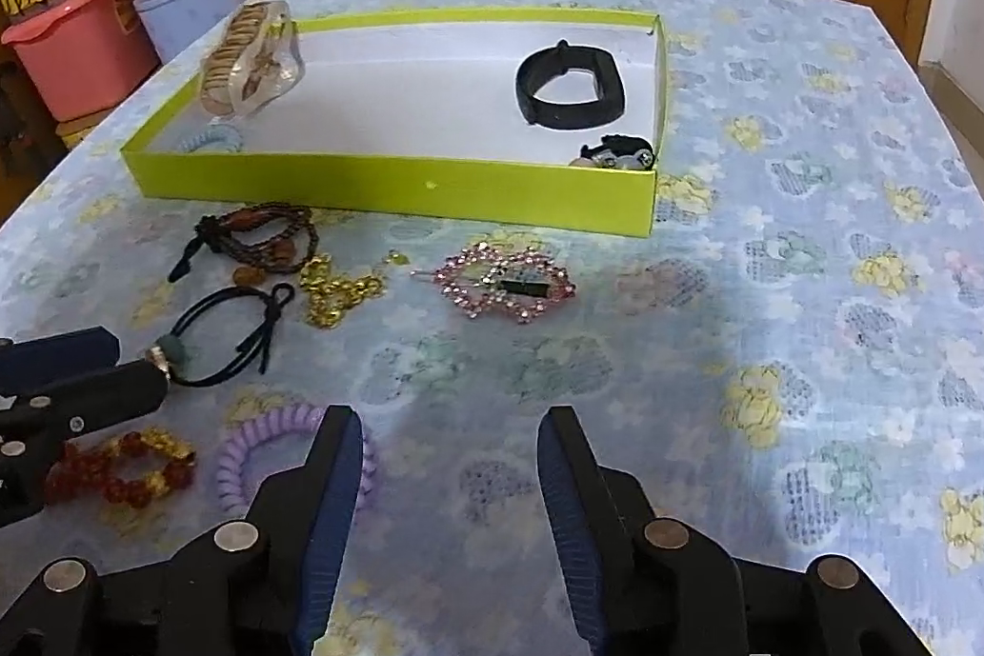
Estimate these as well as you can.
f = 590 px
Which is more close to camera, the flowered cloth or the black wristband at column 563, row 57?
Options: the flowered cloth | the black wristband
Answer: the flowered cloth
Along its longest axis, how long is the pink beaded hair clip at column 478, row 280?
Options: 10.8cm | 6.0cm
Answer: 6.0cm
From the camera, how far is the pink beaded hair clip at column 478, row 280?
Options: 10.4cm | 22.3cm | 4.9cm
Answer: 22.3cm
